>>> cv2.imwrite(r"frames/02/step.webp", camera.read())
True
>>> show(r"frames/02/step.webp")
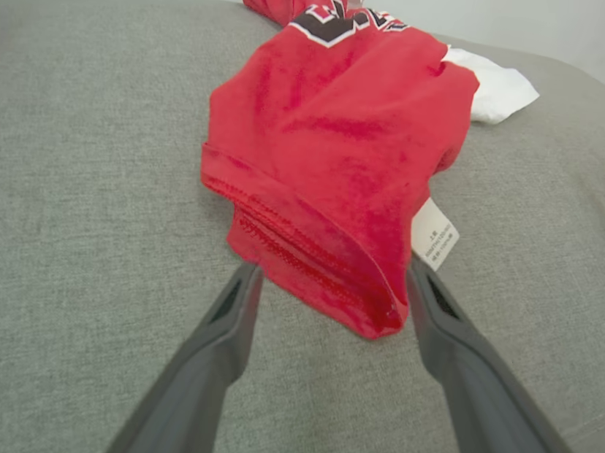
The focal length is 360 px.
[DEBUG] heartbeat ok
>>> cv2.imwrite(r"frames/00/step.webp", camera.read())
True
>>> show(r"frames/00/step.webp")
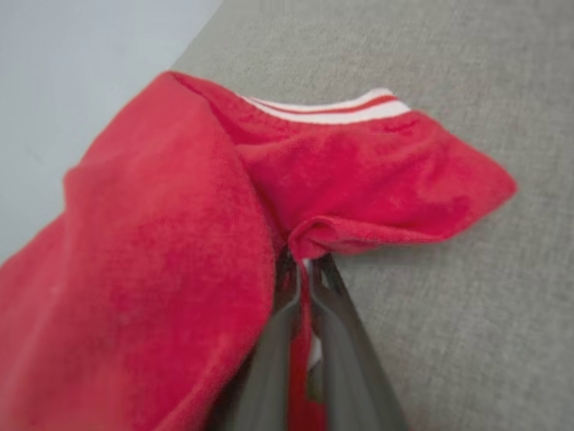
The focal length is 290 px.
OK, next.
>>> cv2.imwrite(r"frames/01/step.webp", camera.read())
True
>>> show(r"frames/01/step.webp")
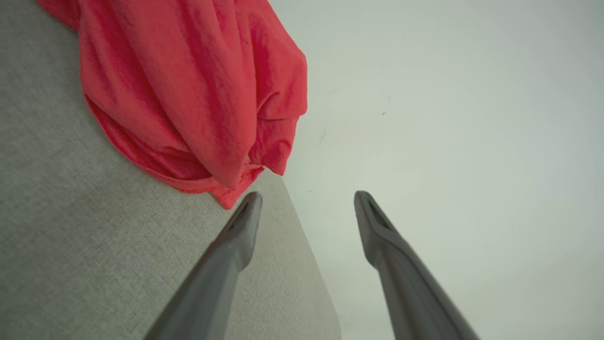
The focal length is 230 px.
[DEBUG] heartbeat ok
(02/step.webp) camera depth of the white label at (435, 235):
17.2 cm
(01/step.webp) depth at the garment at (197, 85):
11.6 cm
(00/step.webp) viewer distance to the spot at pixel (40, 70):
33.6 cm
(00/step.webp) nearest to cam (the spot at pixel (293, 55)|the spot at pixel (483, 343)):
The spot at pixel (483, 343)
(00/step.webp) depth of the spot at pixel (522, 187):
8.6 cm
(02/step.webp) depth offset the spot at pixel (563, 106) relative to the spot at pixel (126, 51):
7.9 cm
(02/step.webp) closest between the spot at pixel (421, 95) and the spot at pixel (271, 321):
The spot at pixel (271, 321)
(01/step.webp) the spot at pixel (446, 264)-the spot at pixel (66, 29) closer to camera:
The spot at pixel (66, 29)
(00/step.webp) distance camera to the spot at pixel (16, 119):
33.2 cm
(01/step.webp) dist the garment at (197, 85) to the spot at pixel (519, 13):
62.0 cm
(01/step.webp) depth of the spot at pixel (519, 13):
42.3 cm
